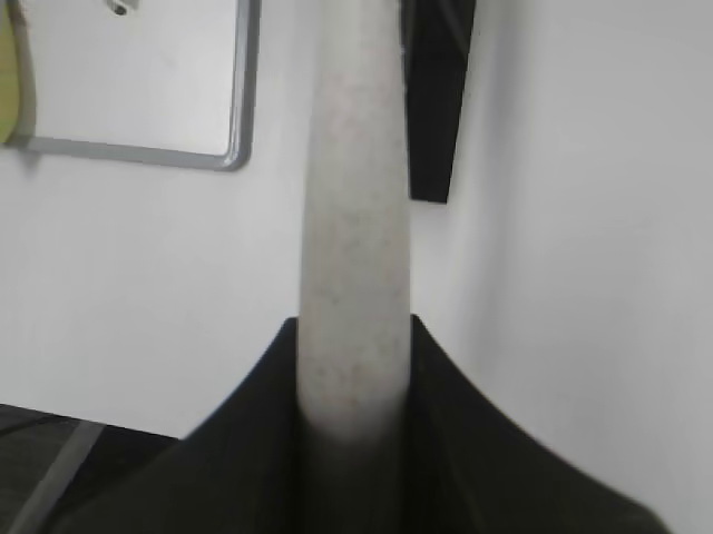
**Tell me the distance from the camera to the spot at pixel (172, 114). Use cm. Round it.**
31 centimetres.

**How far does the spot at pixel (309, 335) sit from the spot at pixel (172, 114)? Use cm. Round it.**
25 centimetres.

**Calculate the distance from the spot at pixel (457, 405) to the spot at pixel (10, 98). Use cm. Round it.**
31 centimetres.

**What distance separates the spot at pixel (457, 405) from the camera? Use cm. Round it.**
8 centimetres.

